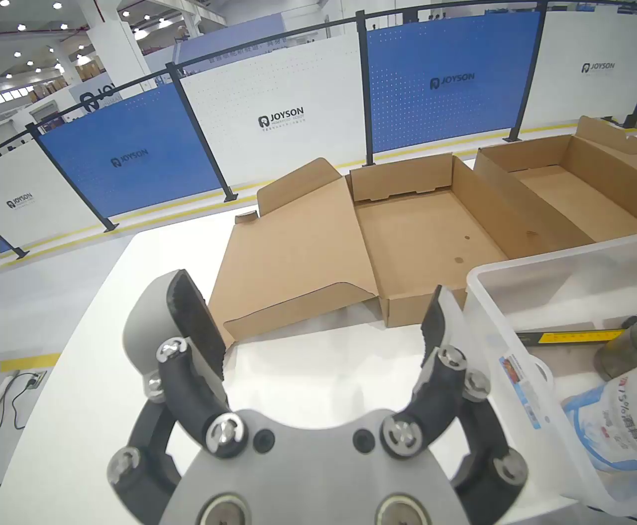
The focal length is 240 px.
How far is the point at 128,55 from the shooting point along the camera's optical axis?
189.9 cm

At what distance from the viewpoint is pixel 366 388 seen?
26.7 cm

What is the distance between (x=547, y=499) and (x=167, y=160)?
289.6 centimetres

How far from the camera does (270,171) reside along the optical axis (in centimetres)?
240.6

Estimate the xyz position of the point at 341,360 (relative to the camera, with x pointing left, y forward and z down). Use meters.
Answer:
(-0.035, 0.293, 0.108)

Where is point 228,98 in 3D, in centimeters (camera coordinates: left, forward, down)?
(71.1, 192.5, -145.6)

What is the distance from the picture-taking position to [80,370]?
0.355m

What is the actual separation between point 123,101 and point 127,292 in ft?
7.695

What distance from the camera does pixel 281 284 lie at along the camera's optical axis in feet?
1.171

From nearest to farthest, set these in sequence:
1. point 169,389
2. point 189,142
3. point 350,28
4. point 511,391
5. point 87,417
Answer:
point 169,389 < point 511,391 < point 87,417 < point 350,28 < point 189,142

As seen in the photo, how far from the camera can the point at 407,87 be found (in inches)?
76.93

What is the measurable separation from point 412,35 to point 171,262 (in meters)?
2.408

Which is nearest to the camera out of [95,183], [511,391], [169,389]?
[169,389]

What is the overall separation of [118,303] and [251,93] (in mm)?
2135

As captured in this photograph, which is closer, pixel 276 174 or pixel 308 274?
pixel 308 274

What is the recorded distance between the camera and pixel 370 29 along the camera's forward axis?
1682mm

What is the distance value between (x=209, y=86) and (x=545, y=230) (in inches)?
95.04

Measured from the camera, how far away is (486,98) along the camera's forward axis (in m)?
2.020

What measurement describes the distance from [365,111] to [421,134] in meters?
0.629

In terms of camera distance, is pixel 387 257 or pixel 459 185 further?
pixel 459 185

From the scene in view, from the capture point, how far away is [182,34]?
1945 mm

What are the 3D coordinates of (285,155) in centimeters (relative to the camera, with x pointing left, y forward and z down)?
(27.0, 230.3, -114.2)
